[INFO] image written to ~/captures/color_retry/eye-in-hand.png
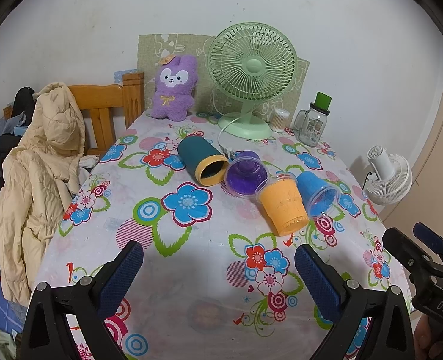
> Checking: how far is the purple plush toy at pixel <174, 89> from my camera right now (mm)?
486 mm
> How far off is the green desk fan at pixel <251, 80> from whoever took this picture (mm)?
382 mm
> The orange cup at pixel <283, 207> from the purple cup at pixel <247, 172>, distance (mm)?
136 mm
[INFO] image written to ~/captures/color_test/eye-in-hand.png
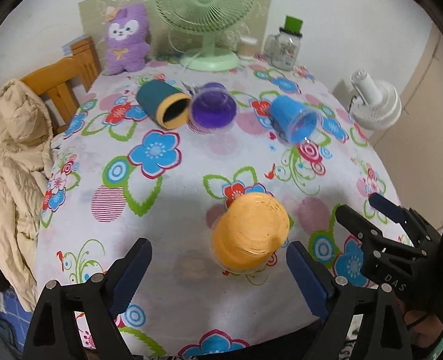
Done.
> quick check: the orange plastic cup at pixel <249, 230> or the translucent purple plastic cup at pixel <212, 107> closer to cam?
the orange plastic cup
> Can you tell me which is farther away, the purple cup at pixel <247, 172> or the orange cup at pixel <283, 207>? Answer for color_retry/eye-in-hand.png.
the purple cup
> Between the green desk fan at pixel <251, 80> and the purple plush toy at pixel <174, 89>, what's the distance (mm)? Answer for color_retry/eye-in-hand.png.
237 mm
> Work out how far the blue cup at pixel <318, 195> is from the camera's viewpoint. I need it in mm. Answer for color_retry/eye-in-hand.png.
277 mm
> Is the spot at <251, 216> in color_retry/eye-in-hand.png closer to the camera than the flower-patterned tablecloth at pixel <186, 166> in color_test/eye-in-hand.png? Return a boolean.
false
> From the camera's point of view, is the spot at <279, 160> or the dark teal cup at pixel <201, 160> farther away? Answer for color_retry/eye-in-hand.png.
the spot at <279, 160>
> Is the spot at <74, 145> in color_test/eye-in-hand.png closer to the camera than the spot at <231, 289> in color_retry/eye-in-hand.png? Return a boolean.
false
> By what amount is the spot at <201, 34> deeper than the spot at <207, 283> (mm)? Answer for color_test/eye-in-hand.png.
141 mm
